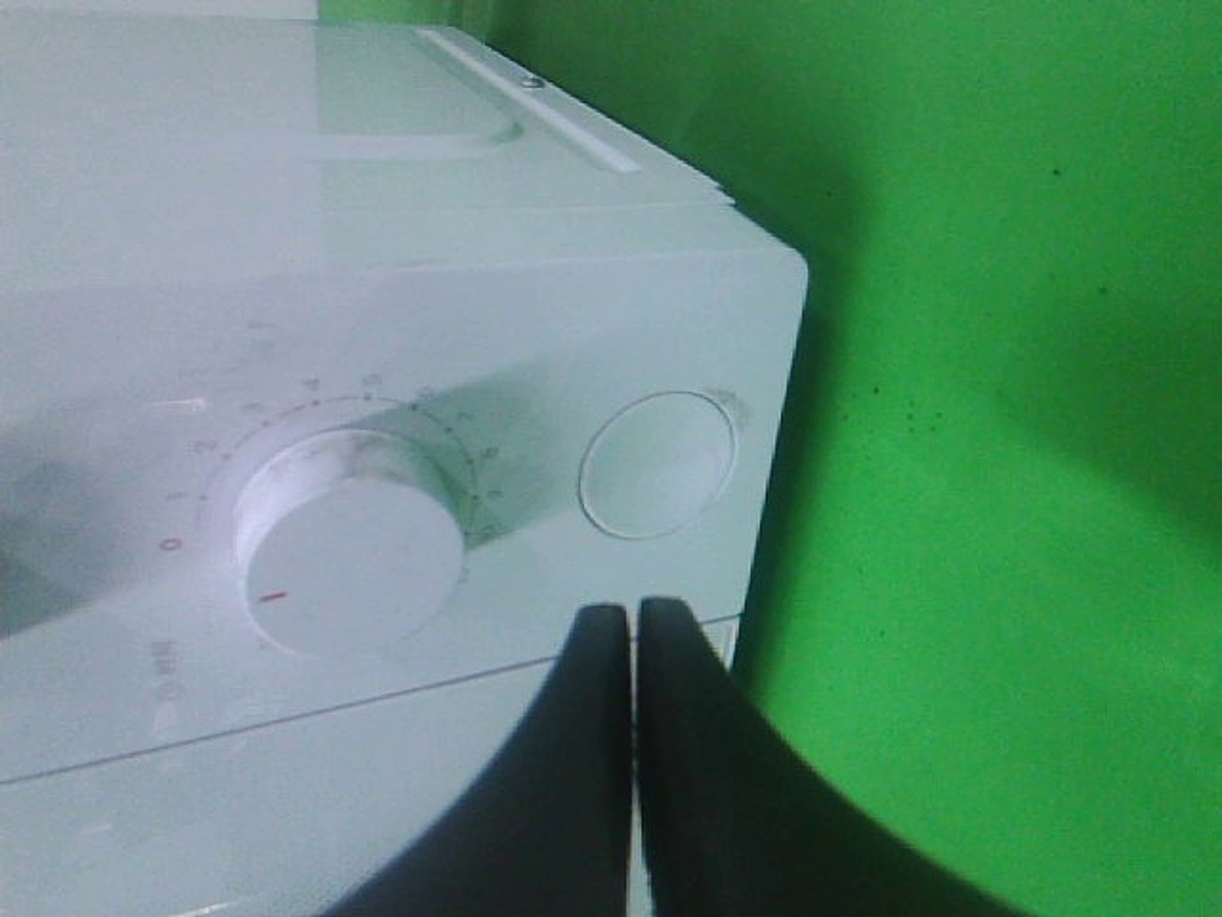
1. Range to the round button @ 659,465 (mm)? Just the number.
190
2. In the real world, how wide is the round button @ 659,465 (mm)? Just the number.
34
